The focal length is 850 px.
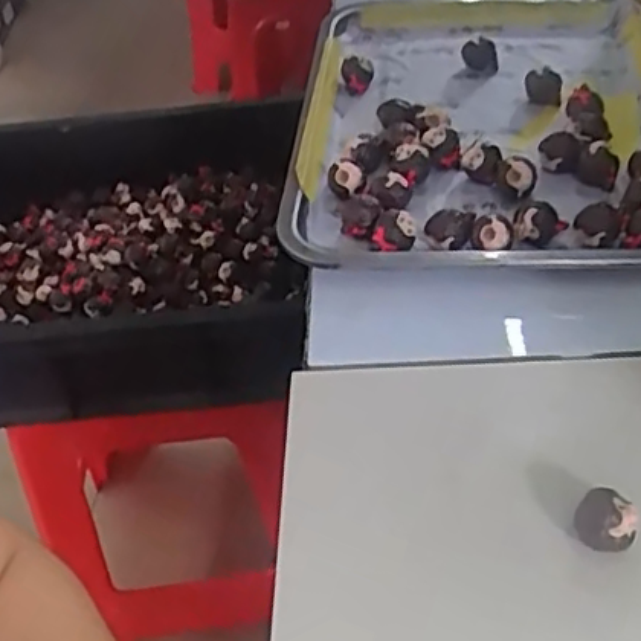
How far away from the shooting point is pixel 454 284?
0.475m

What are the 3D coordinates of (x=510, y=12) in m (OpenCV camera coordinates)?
(0.169, -0.274, 0.757)

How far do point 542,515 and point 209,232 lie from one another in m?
0.605

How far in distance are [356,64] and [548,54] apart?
0.530 feet

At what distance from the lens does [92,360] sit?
76.9cm

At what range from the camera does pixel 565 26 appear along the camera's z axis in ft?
2.335

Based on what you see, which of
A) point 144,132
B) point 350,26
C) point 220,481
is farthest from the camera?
point 220,481

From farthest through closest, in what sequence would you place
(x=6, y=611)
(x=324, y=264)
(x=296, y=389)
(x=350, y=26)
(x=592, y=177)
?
(x=350, y=26) → (x=592, y=177) → (x=324, y=264) → (x=296, y=389) → (x=6, y=611)

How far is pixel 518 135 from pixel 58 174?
68.1cm

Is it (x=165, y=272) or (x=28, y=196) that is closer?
(x=165, y=272)

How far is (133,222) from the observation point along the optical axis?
0.945 meters

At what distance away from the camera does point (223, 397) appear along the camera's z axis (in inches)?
31.36

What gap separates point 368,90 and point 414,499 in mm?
390

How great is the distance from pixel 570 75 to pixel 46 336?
0.498 meters

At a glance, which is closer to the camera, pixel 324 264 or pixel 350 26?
pixel 324 264

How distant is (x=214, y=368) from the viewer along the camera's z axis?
0.769m

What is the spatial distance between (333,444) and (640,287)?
194 mm

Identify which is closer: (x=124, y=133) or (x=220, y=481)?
(x=124, y=133)

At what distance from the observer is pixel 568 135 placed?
1.792ft

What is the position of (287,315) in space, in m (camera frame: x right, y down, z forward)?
(-0.028, -0.005, 0.728)

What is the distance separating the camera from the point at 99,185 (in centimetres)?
107.6

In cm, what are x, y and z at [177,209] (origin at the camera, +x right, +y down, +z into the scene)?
(-15.5, -12.0, 93.2)

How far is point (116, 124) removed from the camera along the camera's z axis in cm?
107.0
